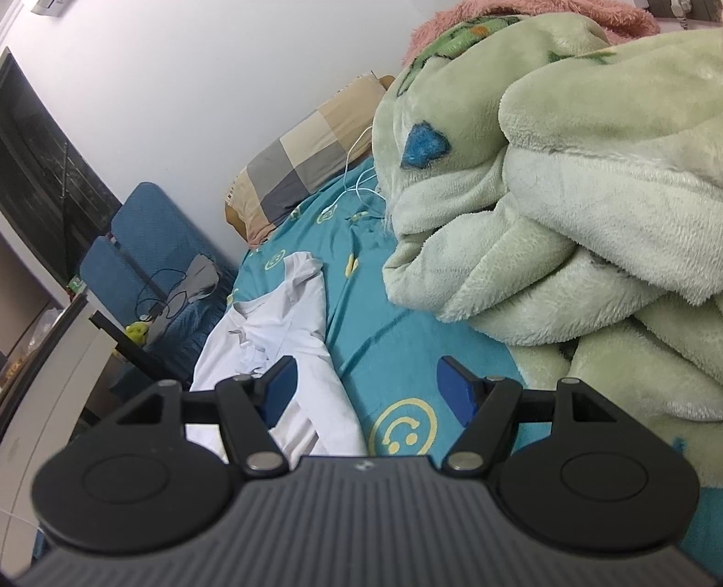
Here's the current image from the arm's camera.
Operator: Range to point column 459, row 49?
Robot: about 269 millimeters
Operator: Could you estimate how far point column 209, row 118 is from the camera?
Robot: about 1161 millimeters
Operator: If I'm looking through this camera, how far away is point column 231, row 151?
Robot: about 1245 millimeters
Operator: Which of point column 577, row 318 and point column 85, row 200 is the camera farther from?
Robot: point column 85, row 200
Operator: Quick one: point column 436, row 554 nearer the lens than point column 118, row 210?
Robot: yes
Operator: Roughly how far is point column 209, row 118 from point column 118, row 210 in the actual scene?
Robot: about 681 millimeters
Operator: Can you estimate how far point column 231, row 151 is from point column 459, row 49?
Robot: about 1210 millimeters
